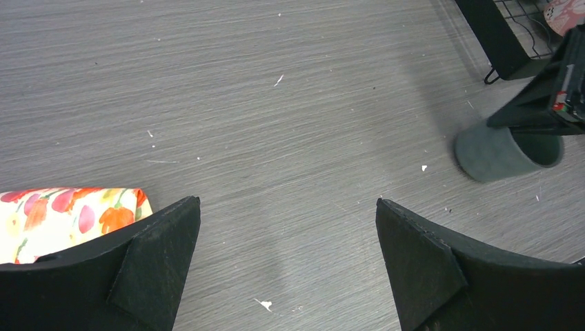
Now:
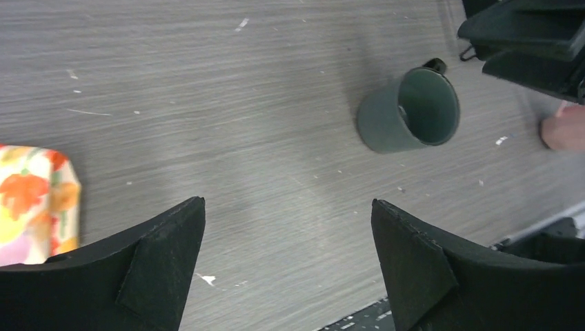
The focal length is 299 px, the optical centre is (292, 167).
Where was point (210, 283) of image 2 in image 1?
[268, 308]
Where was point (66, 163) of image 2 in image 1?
[146, 200]
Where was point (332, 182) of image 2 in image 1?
[375, 206]
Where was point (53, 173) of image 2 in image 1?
[137, 208]
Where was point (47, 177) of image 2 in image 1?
[133, 210]
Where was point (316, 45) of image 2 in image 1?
[343, 88]
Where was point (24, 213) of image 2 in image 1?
hidden
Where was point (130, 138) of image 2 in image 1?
[193, 180]
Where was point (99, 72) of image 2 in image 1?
[169, 129]
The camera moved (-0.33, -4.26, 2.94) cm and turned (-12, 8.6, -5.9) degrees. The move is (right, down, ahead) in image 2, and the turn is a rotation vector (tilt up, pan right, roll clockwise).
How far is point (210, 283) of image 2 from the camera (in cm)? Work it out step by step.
Match in image 1: (268, 308)
Lens distortion: small
Without the rotation = (268, 308) rotated by (12, -8.6, 5.9) degrees = (214, 235)
Shift in y = 235 - 283 = -48 px
Pixels from centre = 235 - 167 = 68 px
Depth = (focal length · move down - pixels from centre · move ahead) / shift = (299 · (-4.26) - 68 · 2.94) / (-48) = (-1273.74 - 199.92) / (-48) = -1473.66 / (-48) = 30.7 cm
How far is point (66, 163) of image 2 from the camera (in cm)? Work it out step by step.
Match in image 1: (146, 200)
Lens distortion: small
Without the rotation = (146, 200) rotated by (12, -8.6, 5.9) degrees = (85, 118)
Shift in y = 118 - 163 = -45 px
Pixels from centre = 118 - 167 = -49 px
Depth = (focal length · move down - pixels from centre · move ahead) / shift = (299 · (-4.26) - (-49) · 2.94) / (-45) = (-1273.74 - (-144.06)) / (-45) = -1129.68 / (-45) = 25.1 cm
